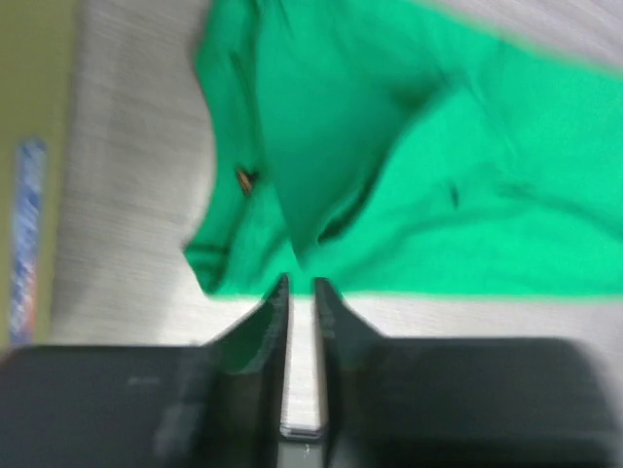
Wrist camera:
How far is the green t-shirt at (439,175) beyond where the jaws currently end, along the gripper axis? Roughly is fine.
13 centimeters
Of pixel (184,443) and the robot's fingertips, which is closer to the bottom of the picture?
Pixel (184,443)
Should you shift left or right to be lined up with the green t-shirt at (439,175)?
Right
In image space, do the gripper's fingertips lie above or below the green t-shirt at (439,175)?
Below
